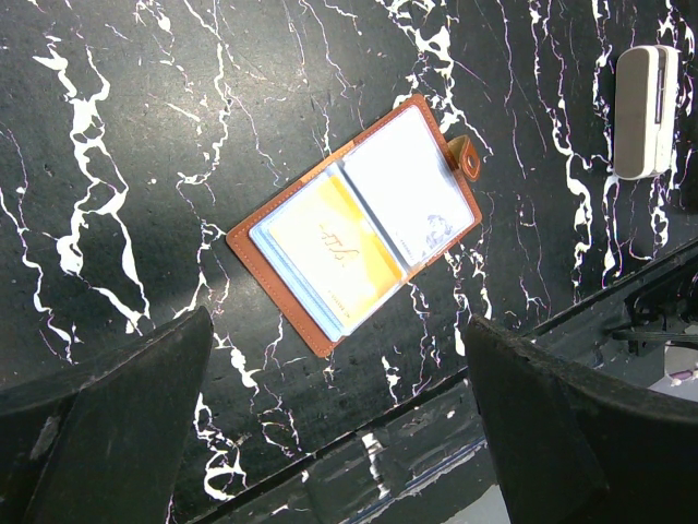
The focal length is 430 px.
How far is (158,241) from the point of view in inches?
9.39

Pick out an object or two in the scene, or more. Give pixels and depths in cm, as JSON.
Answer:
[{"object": "yellow-orange card", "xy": [333, 257], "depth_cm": 27.0}]

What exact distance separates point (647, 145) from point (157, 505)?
1.360 feet

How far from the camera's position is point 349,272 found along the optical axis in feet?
0.91

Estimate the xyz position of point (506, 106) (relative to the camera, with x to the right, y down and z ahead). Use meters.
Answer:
(0.124, -0.118, 0.318)

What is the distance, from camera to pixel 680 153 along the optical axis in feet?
1.34

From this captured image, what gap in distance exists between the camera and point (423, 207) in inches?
11.38

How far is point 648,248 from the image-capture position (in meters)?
0.42

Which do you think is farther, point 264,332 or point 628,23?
point 628,23

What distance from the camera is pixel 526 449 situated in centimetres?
9.8

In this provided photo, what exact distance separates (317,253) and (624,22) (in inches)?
12.90

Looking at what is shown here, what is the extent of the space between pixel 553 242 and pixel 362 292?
18.8cm

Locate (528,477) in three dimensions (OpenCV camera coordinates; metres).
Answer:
(0.043, 0.048, 0.096)

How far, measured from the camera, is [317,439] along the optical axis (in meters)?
0.30

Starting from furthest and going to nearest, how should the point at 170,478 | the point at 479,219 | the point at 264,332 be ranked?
the point at 479,219 > the point at 264,332 > the point at 170,478

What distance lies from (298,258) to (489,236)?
0.16 m

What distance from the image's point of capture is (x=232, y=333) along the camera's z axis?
0.868 feet

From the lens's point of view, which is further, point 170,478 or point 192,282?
point 192,282
